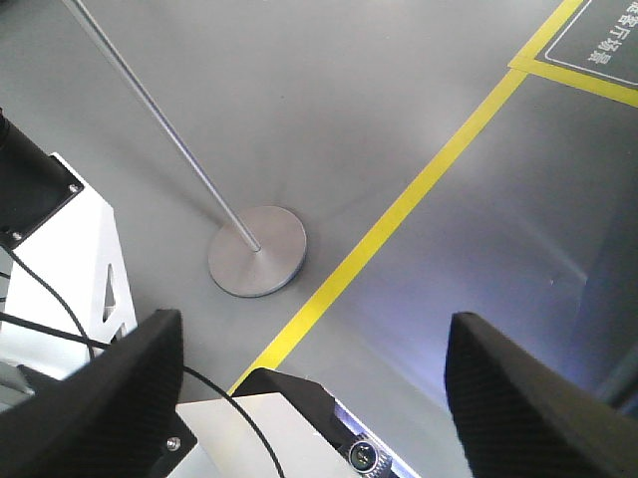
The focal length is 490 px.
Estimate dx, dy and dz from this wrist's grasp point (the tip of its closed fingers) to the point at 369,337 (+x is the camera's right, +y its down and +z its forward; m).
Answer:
(0.119, 0.228, 1.021)

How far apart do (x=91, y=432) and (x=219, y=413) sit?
1.815ft

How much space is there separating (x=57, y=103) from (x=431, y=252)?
71.39 inches

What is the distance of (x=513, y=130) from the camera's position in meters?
1.34

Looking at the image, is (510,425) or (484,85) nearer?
(510,425)

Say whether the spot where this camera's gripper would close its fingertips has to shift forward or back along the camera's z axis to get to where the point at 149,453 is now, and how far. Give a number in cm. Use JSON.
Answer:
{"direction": "back", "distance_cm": 1.9}

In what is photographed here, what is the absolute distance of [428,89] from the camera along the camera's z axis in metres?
1.53

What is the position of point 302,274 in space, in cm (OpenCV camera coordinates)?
(-4.0, 12.6, 128.7)

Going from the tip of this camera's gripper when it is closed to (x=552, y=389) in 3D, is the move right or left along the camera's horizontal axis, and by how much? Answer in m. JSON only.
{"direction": "right", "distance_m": 0.040}

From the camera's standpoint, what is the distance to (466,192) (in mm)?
1274

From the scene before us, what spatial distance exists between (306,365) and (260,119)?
896 millimetres

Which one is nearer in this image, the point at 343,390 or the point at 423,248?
the point at 343,390

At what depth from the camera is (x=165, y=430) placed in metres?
0.11

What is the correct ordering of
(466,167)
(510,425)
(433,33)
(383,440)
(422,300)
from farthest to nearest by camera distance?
(433,33) > (466,167) > (422,300) > (383,440) > (510,425)

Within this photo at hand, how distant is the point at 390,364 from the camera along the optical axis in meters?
1.09

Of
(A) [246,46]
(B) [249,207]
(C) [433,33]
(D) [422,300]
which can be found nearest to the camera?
(D) [422,300]

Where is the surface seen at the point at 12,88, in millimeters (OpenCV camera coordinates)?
(-1471, -671, 2378)

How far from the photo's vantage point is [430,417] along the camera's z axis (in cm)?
101.4

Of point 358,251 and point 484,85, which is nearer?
point 358,251

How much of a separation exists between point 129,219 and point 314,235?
660 mm

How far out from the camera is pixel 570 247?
1.11 m

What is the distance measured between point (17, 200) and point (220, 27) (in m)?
1.85

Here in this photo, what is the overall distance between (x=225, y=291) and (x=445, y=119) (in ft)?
2.61

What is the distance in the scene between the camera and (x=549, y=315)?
1049 mm

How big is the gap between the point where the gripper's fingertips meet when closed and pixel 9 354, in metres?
0.41

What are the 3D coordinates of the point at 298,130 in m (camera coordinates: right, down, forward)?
(-0.063, -0.313, 1.600)

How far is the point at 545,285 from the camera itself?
108.4cm
